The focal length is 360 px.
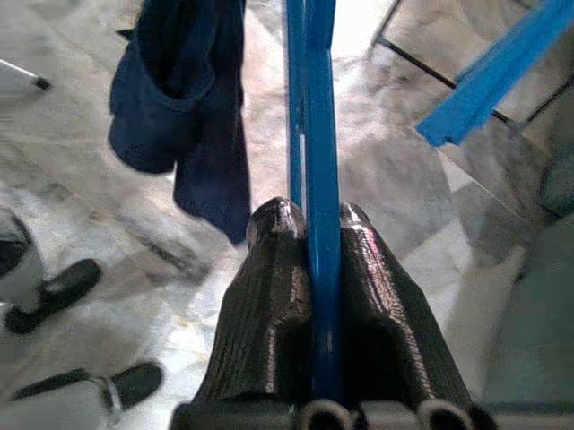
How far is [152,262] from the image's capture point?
2.493ft

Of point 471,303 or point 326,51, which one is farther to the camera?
point 471,303

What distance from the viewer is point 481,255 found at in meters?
0.933

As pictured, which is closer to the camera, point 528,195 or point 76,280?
point 76,280

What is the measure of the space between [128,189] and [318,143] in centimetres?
81.8

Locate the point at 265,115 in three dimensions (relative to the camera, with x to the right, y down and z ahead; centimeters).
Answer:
(-5.3, -25.1, 96.4)

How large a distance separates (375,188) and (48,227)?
2.468 ft

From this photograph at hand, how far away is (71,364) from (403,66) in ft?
3.798

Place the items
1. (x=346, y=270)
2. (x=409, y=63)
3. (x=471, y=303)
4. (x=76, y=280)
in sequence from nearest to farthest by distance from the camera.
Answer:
(x=346, y=270)
(x=76, y=280)
(x=471, y=303)
(x=409, y=63)

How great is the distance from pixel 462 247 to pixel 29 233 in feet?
2.991

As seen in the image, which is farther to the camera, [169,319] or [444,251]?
[444,251]

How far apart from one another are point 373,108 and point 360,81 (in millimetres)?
98

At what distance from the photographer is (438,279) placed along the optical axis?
888mm

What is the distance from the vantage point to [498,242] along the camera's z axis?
3.136 feet

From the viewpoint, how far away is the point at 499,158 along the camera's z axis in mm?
1070

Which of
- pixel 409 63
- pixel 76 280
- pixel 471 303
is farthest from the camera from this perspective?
pixel 409 63

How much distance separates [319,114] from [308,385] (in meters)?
0.052

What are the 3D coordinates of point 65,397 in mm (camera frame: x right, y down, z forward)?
(-211, 179, 348)

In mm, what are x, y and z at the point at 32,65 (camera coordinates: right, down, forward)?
(-620, -353, 896)

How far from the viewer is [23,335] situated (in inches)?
26.53

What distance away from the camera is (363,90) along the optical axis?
1068 mm

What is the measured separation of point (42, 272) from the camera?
0.521 m

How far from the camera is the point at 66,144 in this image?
32.72 inches
